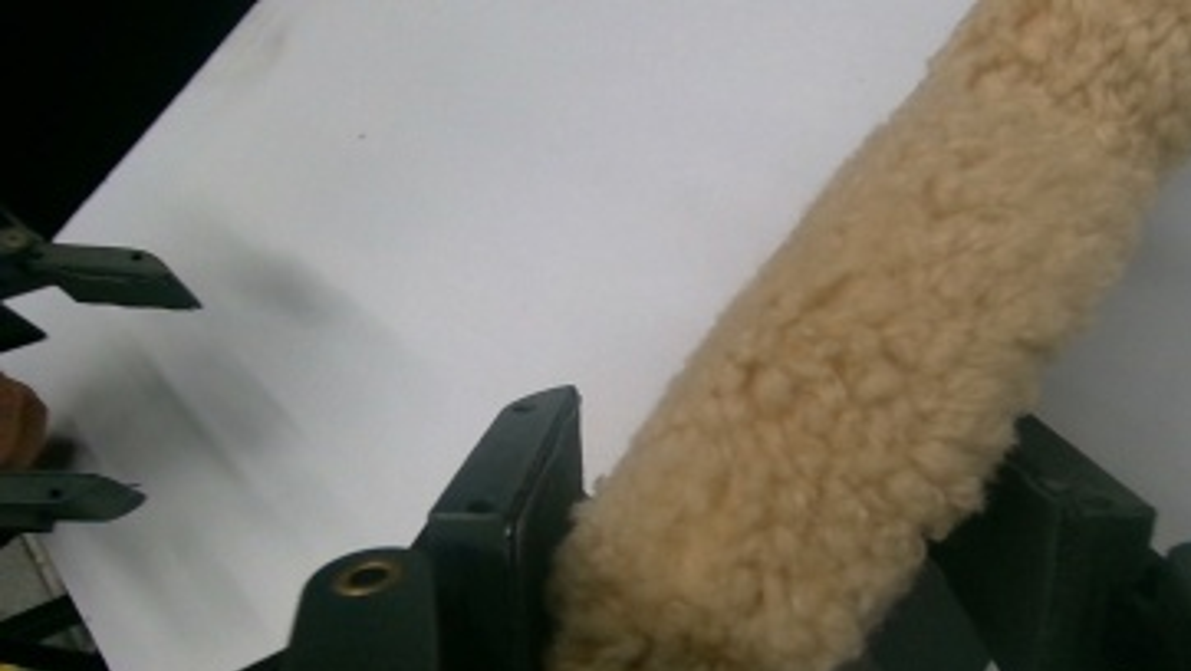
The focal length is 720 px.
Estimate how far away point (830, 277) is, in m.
0.102
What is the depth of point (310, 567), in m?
0.239
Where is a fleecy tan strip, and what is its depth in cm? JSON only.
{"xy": [919, 310], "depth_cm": 9.7}
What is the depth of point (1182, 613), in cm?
6.3
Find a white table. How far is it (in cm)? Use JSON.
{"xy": [495, 182], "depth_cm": 26.9}
